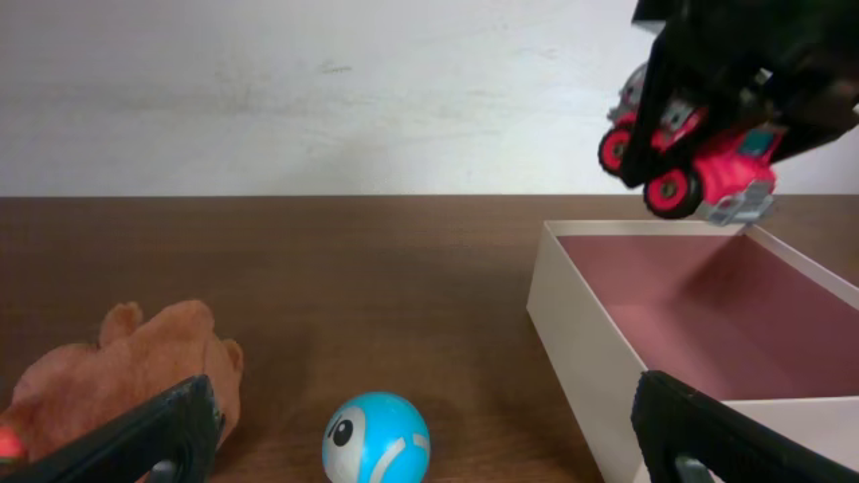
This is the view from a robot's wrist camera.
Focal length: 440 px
1. To blur out the brown plush for privacy, which half of the image should I blur, left or right?
A) left
B) right
A
2. If my eyes are on the brown plush and I'm where the camera is, should I glance left or right to spot the blue ball?
A) left
B) right
B
